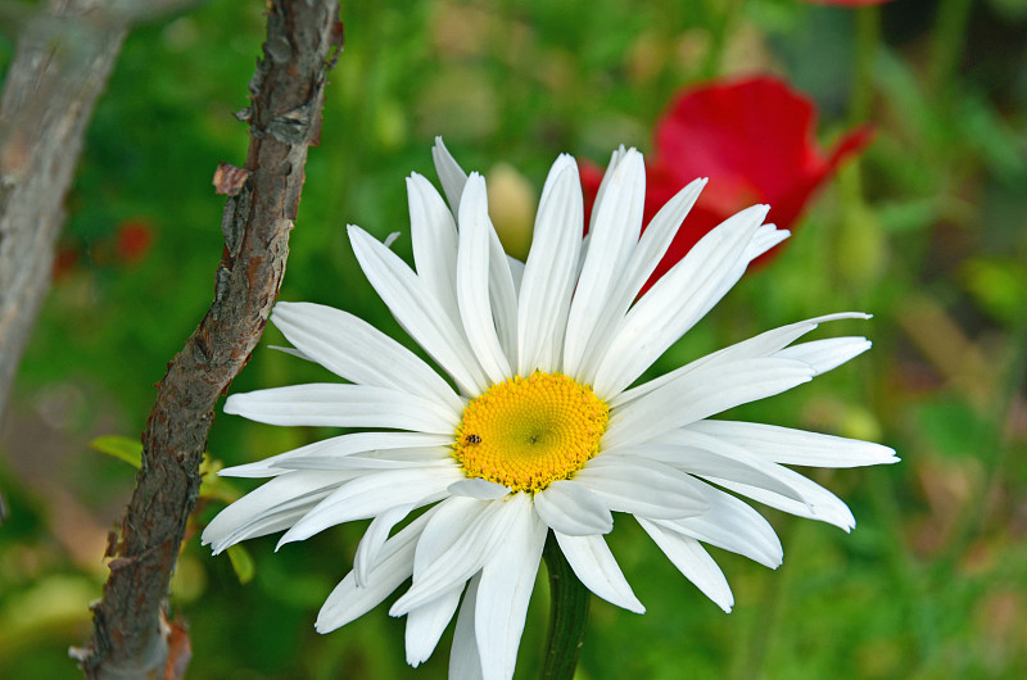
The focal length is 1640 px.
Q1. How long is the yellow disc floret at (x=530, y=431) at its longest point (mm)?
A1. 24

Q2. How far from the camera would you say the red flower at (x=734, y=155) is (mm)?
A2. 380

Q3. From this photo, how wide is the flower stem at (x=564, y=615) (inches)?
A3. 0.2

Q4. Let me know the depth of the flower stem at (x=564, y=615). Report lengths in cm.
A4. 22.9

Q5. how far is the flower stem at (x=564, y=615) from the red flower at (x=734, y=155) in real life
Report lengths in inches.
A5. 7.0

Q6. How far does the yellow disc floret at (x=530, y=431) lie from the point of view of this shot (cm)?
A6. 24.1

